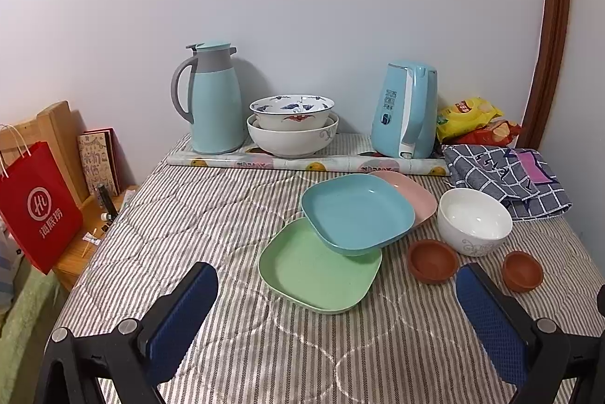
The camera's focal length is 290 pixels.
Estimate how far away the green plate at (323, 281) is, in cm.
37.7
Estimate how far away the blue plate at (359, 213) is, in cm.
42.6
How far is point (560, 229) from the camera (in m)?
0.445
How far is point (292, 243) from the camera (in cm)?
39.2
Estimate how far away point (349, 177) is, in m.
0.444
